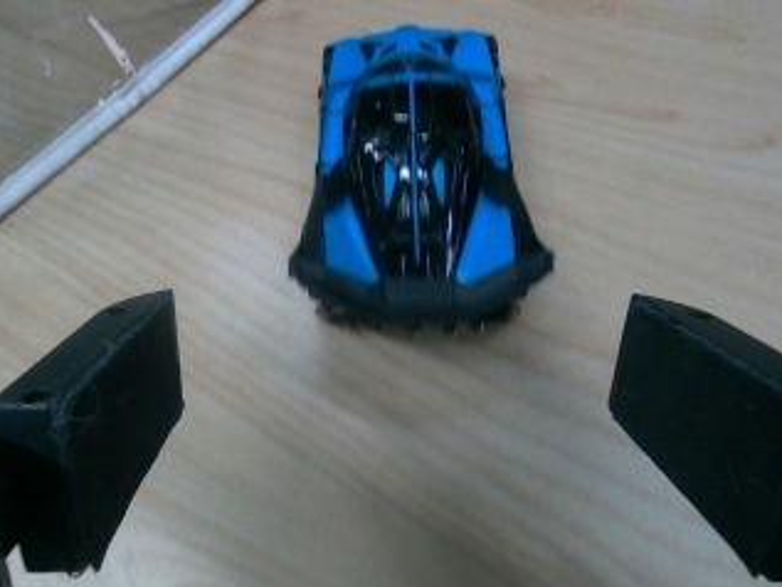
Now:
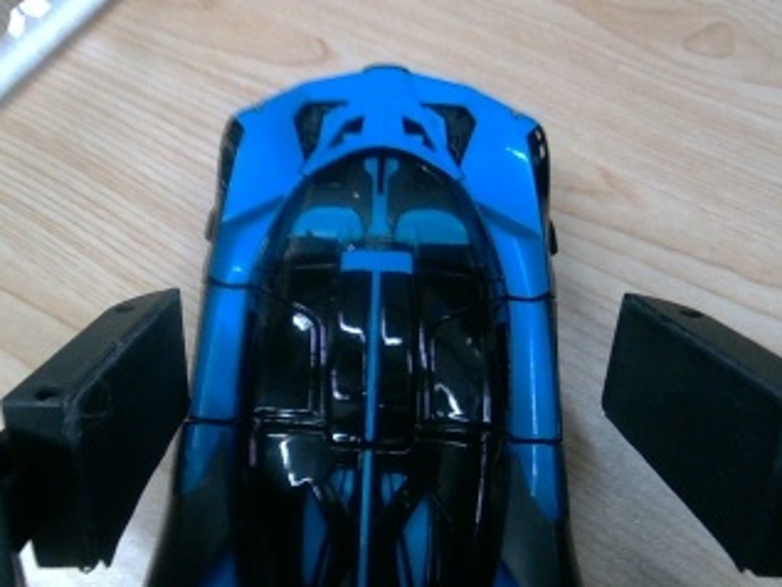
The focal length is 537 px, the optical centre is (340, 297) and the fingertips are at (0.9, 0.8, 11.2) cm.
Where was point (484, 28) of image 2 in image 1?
[463, 13]
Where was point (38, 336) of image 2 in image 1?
[215, 174]
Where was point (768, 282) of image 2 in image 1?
[638, 116]
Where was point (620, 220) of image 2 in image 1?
[550, 96]
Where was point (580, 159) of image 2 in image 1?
[525, 71]
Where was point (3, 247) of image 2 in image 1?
[189, 137]
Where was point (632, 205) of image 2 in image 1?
[557, 89]
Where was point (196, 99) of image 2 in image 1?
[294, 62]
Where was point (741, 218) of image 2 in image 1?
[621, 89]
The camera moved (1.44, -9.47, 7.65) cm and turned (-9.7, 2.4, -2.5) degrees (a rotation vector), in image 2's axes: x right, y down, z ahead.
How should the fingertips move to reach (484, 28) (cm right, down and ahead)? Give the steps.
In image 1: (463, 13)
Lens distortion: small
Corrected for the turn = (463, 13) rotated by (9.7, -2.4, 2.5) degrees = (468, -106)
Shift in y = -106 - 28 = -134 px
Pixels from centre = -106 - 297 = -403 px
Depth = (focal length * move down - pixels from centre * move ahead) / shift = (537 * (-9.47) - (-403) * 7.65) / (-134) = (-5085.39 - (-3082.95)) / (-134) = -2002.44 / (-134) = 14.9 cm
Right of the camera = (x - centre x) * depth / focal length = (484 - 340) * 14.9 / 537 = 4.0 cm
Down from the camera = (y - centre y) * depth / focal length = (28 - 297) * 14.9 / 537 = -7.5 cm
Offset = (right, down, depth) - fingertips = (4.0, -7.5, 14.9) - (0.9, 0.8, 11.2) = (3.1, -8.3, 3.7) cm
Would the fingertips close on that exact spot? no
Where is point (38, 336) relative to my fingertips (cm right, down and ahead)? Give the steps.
In image 1: (215, 174)
Lens distortion: small
Corrected for the turn = (215, 174) rotated by (9.7, -2.4, 2.5) degrees = (191, 65)
Shift in y = 65 - 336 = -271 px
Pixels from centre = 65 - 297 = -232 px
Depth = (focal length * move down - pixels from centre * move ahead) / shift = (537 * (-9.47) - (-232) * 7.65) / (-271) = (-5085.39 - (-1774.8)) / (-271) = -3310.59 / (-271) = 12.2 cm
Right of the camera = (x - centre x) * depth / focal length = (38 - 340) * 12.2 / 537 = -6.9 cm
Down from the camera = (y - centre y) * depth / focal length = (336 - 297) * 12.2 / 537 = 0.9 cm
Offset = (right, down, depth) - fingertips = (-6.9, 0.9, 12.2) - (0.9, 0.8, 11.2) = (-7.8, 0.1, 1.0) cm
Would the fingertips close on that exact spot? no
